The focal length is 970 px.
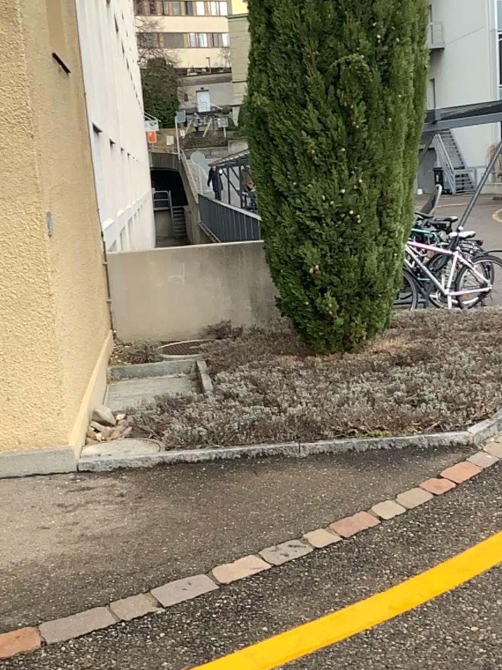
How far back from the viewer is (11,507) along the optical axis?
4431 millimetres

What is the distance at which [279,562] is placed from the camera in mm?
3790

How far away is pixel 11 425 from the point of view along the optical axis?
488 cm

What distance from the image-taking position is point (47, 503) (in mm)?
4483

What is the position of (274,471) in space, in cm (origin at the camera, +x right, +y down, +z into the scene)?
(12, 68, 480)

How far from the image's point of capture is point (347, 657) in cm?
305

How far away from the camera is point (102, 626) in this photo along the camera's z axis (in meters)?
3.33

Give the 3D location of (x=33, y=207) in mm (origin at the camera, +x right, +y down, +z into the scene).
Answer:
(-1059, -624, 4763)

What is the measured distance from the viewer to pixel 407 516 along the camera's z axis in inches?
164

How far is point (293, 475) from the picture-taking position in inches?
186

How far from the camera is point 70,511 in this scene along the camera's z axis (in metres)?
4.35

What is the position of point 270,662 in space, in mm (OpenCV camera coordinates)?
(61, 1016, 3014)
